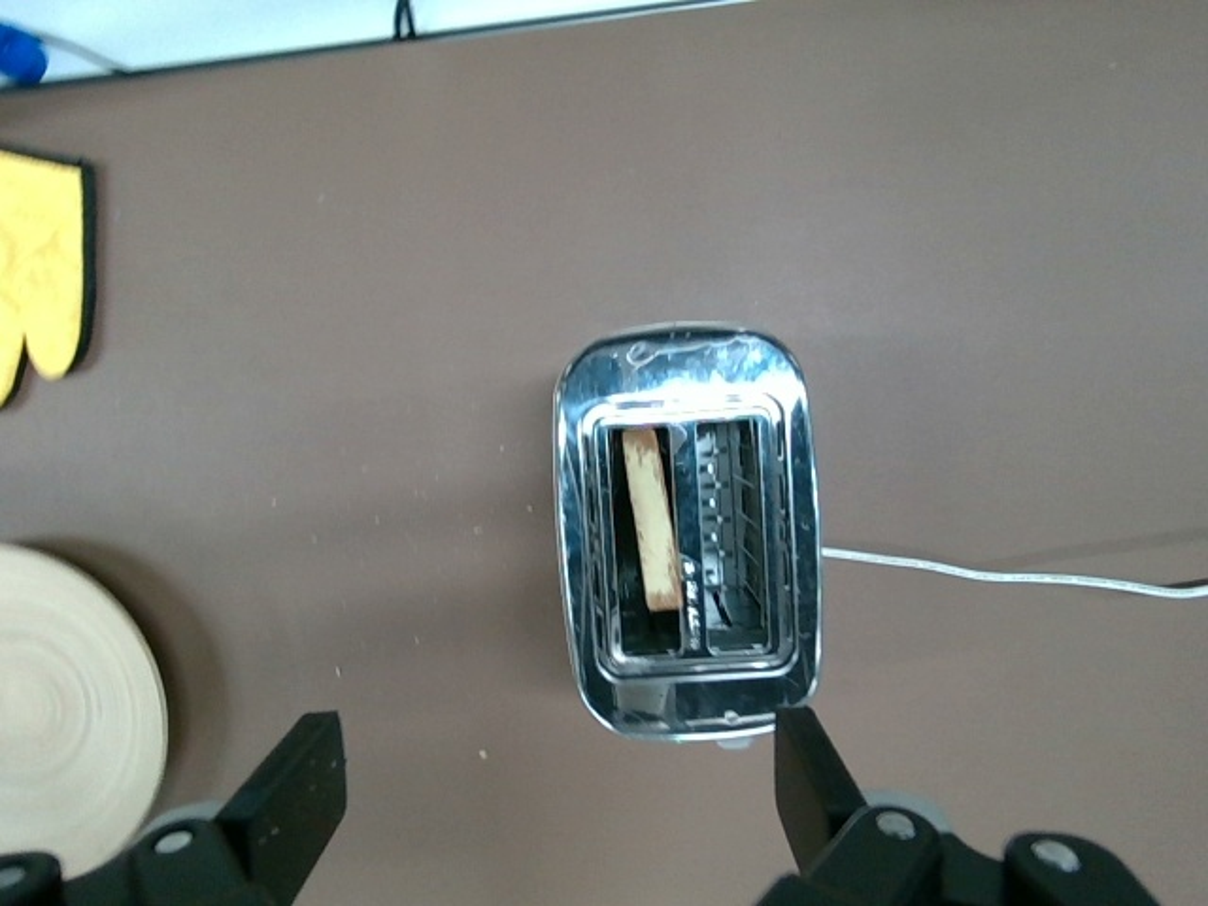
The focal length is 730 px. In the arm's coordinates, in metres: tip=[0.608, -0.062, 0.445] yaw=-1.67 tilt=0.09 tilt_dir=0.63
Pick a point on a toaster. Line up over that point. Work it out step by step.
Toaster: pixel (687, 538)
Going straight down, the gripper lands at: (614, 534)
Gap right in the picture ≈ 0.043 m
Gap up in the picture ≈ -0.003 m
Picture right, in the arm's axes = (cos(yaw), sin(yaw)) = (cos(-1.67), sin(-1.67)) = (-0.099, -0.995)
Picture up, in the arm's axes = (-sin(yaw), cos(yaw)) = (0.995, -0.099)
Move = gap right * picture right + gap up * picture up = 0.043 * (-0.099, -0.995) + (-0.003) * (0.995, -0.099) = (-0.007, -0.042) m
Target = tip + move = (0.608, -0.062) + (-0.007, -0.042) = (0.601, -0.104) m
Distance to move = sqrt((-0.007)^2 + (-0.042)^2) = 0.043 m
Already lined up (within 0.02 m)? 0.043 >= 0.02, so no
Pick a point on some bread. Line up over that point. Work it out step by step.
Bread: pixel (654, 516)
Going straight down, the gripper lands at: (614, 534)
Gap right in the picture ≈ 0.023 m
Gap up in the picture ≈ 0.010 m
Picture right, in the arm's axes = (cos(yaw), sin(yaw)) = (cos(-1.67), sin(-1.67)) = (-0.099, -0.995)
Picture up, in the arm's axes = (-sin(yaw), cos(yaw)) = (0.995, -0.099)
Move = gap right * picture right + gap up * picture up = 0.023 * (-0.099, -0.995) + 0.010 * (0.995, -0.099) = (0.008, -0.024) m
Target = tip + move = (0.608, -0.062) + (0.008, -0.024) = (0.616, -0.086) m
Distance to move = sqrt(0.008^2 + (-0.024)^2) = 0.025 m
Already lined up (within 0.02 m)? 0.025 >= 0.02, so no
